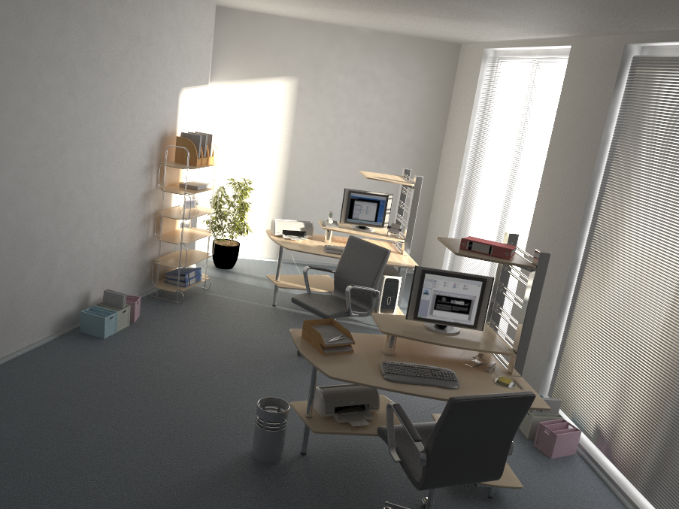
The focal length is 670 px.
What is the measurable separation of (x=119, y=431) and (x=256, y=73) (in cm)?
497

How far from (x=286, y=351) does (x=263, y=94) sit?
3556mm

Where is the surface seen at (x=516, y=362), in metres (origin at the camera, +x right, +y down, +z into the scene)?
(1.14, 0.69, 4.29)

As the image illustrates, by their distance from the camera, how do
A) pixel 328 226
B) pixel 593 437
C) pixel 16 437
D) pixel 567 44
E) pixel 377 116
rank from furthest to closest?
pixel 377 116
pixel 328 226
pixel 567 44
pixel 593 437
pixel 16 437

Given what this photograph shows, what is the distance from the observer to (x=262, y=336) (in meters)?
6.22

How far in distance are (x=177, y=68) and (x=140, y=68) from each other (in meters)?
0.63

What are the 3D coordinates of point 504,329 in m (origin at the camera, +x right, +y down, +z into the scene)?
(1.62, 0.74, 6.56)

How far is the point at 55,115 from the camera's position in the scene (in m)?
5.05

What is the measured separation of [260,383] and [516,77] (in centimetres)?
423

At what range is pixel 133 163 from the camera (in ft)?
20.2

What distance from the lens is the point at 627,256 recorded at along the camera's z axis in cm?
476

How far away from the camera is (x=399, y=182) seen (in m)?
6.77

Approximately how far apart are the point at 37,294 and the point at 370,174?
11.2 feet

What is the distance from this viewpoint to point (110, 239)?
6.05 meters

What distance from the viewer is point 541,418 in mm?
5011

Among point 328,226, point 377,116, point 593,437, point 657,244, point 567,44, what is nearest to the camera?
point 657,244

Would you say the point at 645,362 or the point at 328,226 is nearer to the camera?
the point at 645,362

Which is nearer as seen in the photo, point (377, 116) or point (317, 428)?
point (317, 428)

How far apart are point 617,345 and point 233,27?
5536mm

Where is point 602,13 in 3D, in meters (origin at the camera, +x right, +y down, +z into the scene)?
(1.57, -1.44, 4.04)

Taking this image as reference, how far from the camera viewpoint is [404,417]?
349 cm

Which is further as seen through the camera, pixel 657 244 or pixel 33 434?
pixel 657 244

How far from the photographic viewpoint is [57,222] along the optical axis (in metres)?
5.32
